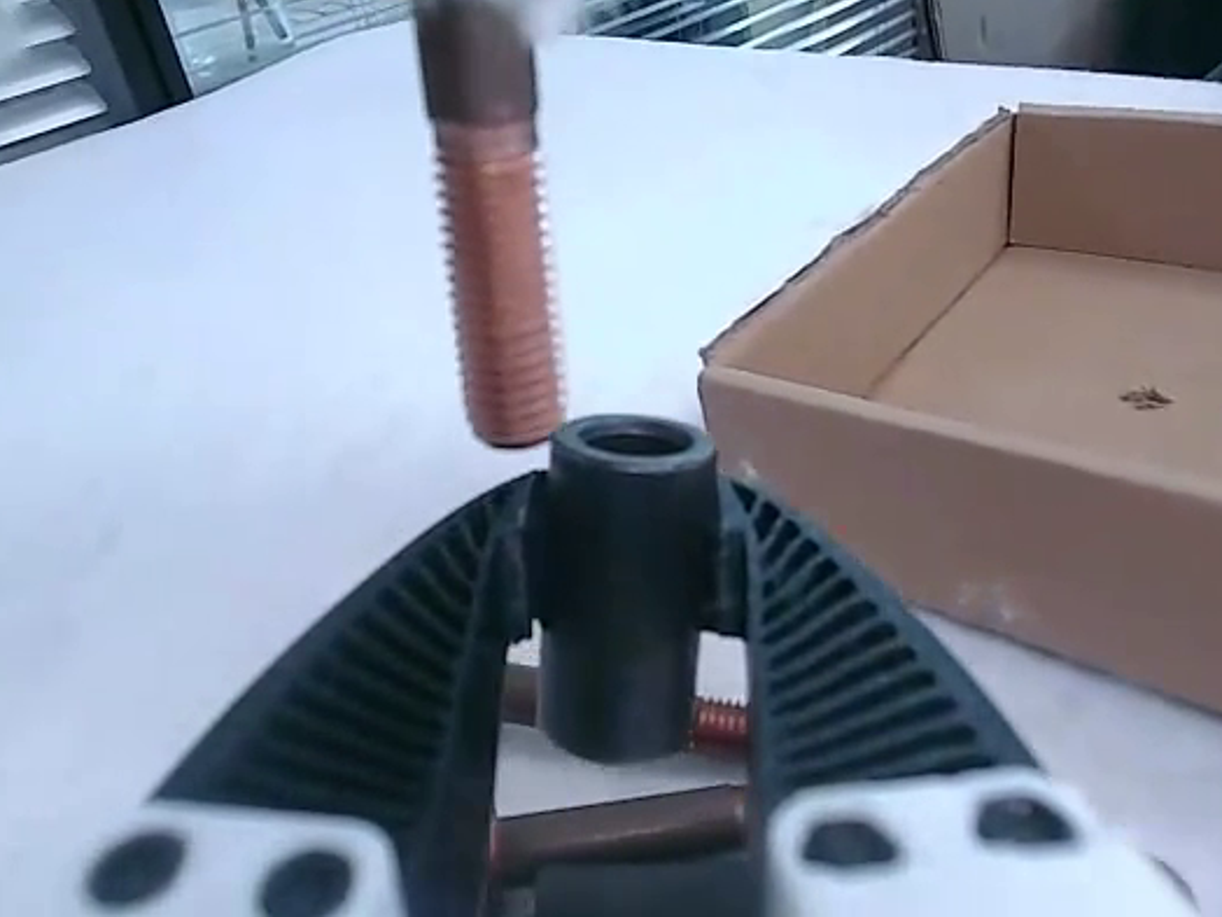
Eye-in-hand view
open gripper how much for the black sleeve in mm? Tell me briefly.
Answer:
Maybe 20 millimetres.
The black sleeve length in mm? Tell me briefly.
Answer:
Somewhere around 40 millimetres.
